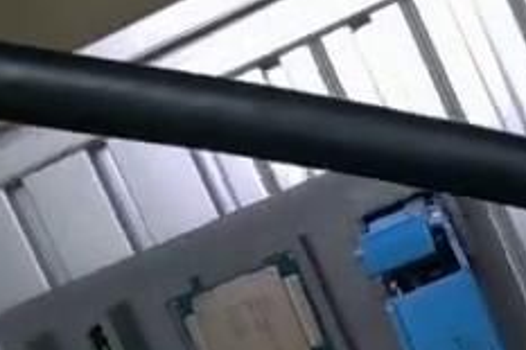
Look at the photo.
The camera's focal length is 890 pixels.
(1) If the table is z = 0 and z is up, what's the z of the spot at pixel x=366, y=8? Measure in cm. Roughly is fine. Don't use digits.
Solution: zero centimetres
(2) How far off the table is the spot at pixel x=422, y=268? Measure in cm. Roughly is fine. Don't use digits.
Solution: sixteen centimetres
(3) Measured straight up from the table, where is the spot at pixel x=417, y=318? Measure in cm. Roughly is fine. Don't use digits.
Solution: sixteen centimetres
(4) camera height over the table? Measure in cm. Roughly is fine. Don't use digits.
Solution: thirty-six centimetres
